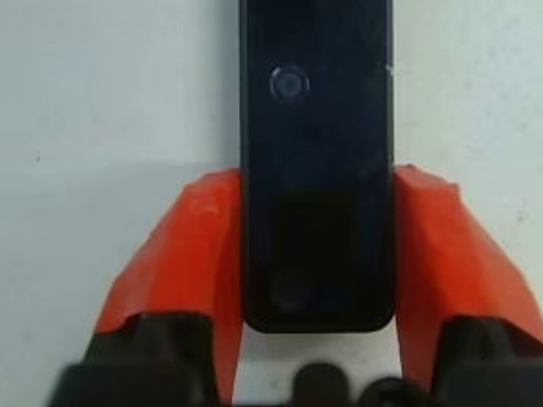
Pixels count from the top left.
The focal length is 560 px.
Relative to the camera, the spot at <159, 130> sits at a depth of 12 cm.
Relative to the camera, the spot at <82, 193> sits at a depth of 12 cm.
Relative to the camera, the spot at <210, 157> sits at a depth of 11 cm.
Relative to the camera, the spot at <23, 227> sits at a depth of 12 cm.
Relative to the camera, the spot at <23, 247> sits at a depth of 12 cm.
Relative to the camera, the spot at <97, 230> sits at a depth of 12 cm.
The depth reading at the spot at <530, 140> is 11 cm.
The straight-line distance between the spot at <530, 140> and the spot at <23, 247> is 10 cm.
